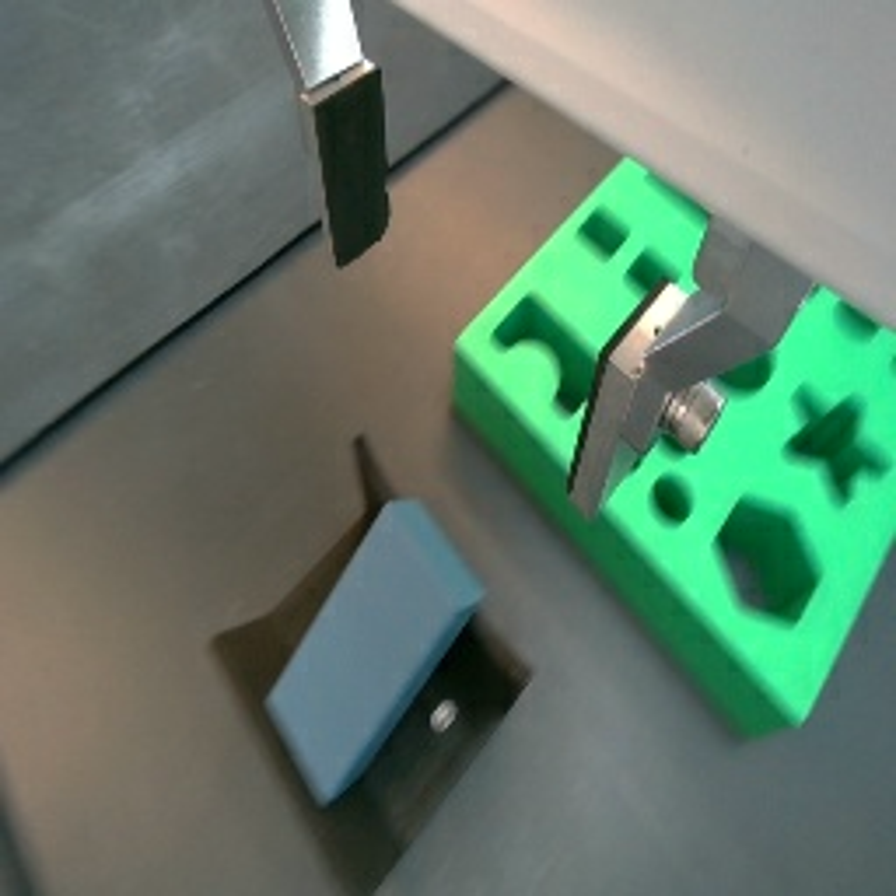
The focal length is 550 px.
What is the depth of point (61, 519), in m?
0.332
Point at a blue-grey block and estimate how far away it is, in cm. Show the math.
Position in the image: (404, 600)
Edge pixels: (315, 619), (422, 685)
Apparent size = sqrt((422 - 315)^2 + (685 - 619)^2) = 126 px
Real size ≈ 5.6 cm
Distance from the camera = focal length * real size / apparent size = 550 * 5.6 / 126 = 24.4 cm
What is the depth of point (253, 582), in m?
0.322
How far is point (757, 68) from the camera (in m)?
0.062
